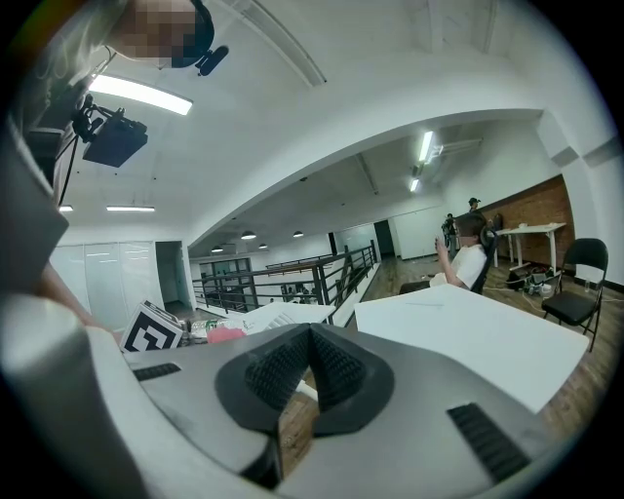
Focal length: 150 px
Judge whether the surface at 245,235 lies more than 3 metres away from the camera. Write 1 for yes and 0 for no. 1
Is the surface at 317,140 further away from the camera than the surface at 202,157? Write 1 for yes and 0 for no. 0
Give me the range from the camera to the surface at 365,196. Around 5.55 metres.
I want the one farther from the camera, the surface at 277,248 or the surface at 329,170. The surface at 277,248 is further.
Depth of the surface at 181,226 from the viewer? Close to 3.64 metres.
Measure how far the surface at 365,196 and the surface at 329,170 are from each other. Close to 2.55 metres.
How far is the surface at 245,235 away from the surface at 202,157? Just about 2.59 metres.
